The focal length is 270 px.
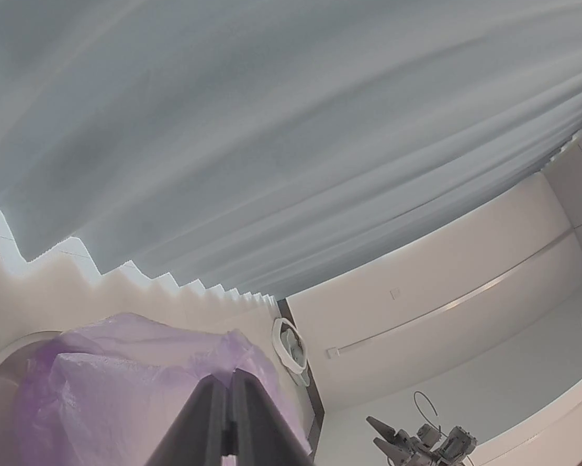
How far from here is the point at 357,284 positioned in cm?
222.5

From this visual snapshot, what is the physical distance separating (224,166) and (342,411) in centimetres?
223.2

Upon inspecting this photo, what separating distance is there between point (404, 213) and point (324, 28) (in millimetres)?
1062

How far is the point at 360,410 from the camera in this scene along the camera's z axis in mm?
1906

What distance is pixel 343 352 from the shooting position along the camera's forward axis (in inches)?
84.94

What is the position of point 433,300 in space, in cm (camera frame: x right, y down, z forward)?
(114.4, 51.9, 207.5)

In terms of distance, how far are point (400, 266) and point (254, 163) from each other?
1927 millimetres

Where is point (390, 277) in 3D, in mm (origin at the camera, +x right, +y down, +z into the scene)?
(801, 350, 2176)

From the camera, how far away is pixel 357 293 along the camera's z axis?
2212 millimetres

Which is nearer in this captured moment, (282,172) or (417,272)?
(282,172)

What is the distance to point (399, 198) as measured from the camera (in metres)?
1.01

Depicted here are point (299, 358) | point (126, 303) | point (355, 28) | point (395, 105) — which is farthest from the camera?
point (299, 358)

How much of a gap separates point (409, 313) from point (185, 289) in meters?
1.76

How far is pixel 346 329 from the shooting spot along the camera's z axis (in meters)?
2.19

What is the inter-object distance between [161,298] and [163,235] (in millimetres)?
442

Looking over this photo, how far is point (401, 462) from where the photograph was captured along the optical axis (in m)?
0.40

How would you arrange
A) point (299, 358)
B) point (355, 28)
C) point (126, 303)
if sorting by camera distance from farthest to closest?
point (299, 358)
point (126, 303)
point (355, 28)

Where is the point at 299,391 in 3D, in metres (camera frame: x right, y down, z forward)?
(0.108, 1.215, 1.942)

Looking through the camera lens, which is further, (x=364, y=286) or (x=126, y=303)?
(x=364, y=286)

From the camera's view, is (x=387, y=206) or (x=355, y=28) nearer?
(x=355, y=28)

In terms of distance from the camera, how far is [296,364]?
1802 millimetres

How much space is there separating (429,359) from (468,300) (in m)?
0.54

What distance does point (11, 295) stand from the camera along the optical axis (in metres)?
0.36
